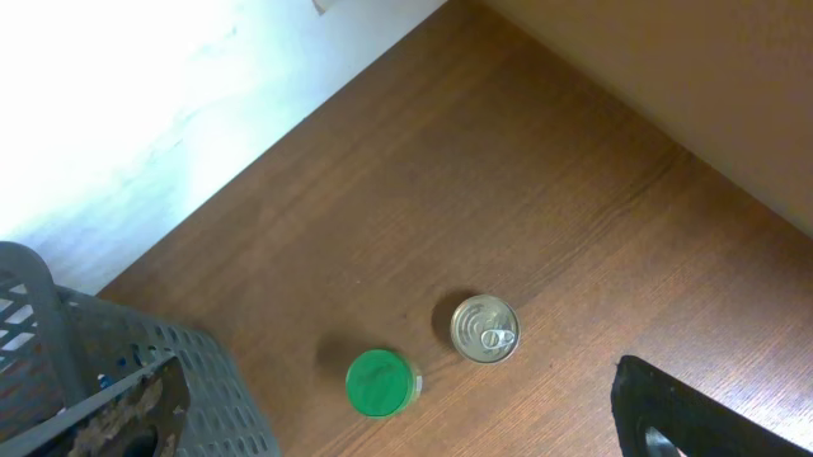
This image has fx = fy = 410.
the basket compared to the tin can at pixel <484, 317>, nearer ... The basket.
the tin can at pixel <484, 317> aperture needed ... 73 mm.
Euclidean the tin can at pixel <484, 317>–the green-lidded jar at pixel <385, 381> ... 130 mm.
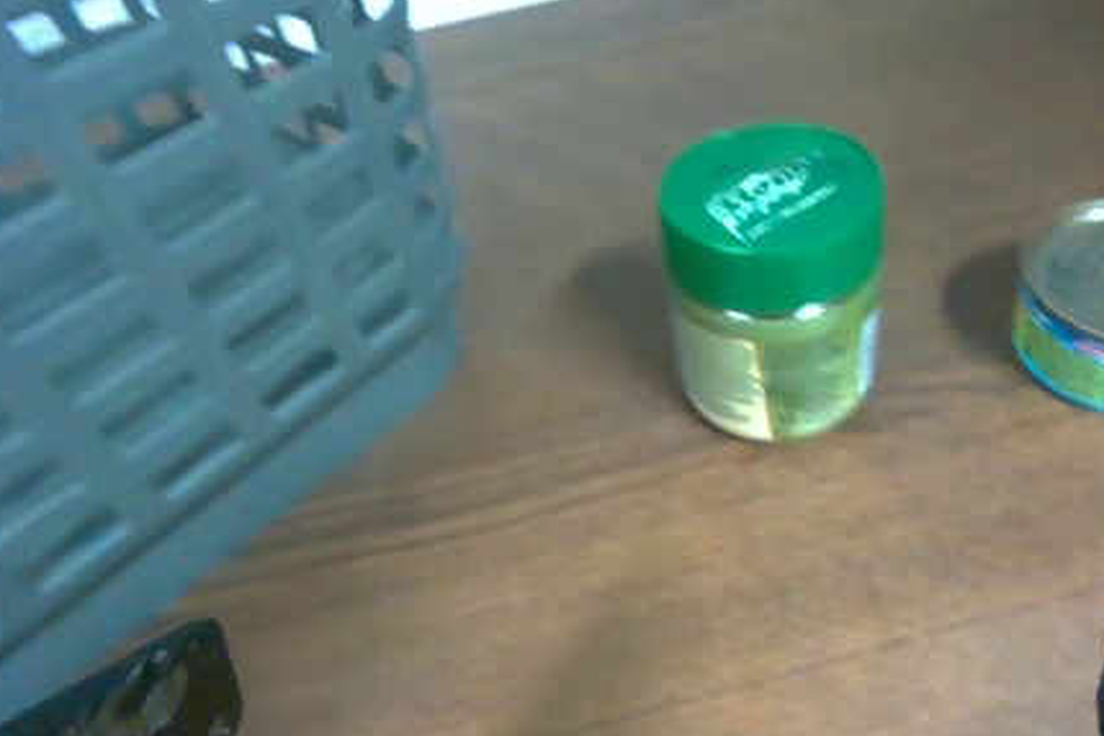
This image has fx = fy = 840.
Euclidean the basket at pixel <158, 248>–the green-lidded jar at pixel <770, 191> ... 163 mm.
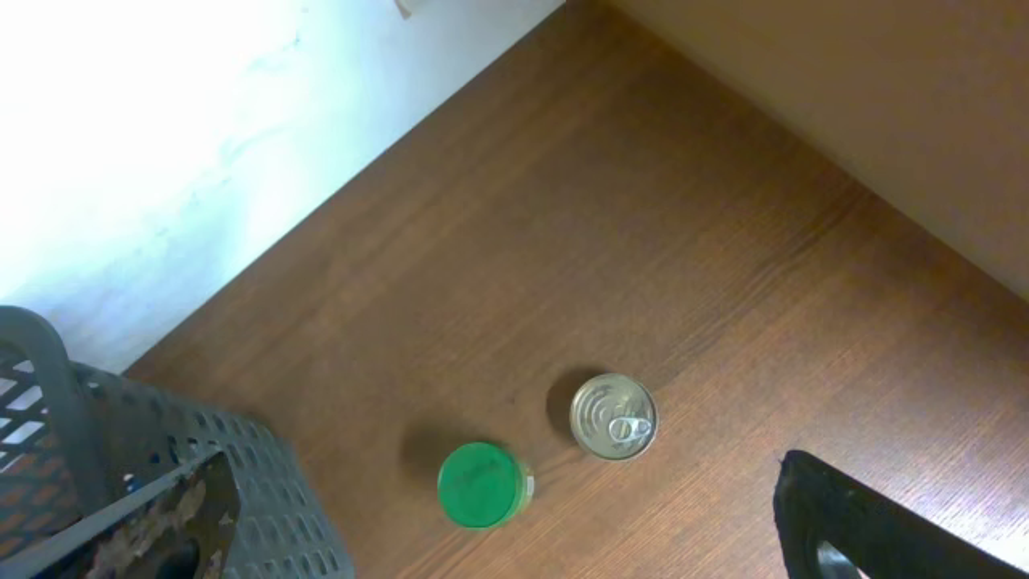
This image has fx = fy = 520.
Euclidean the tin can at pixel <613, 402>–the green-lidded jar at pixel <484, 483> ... 132 mm.
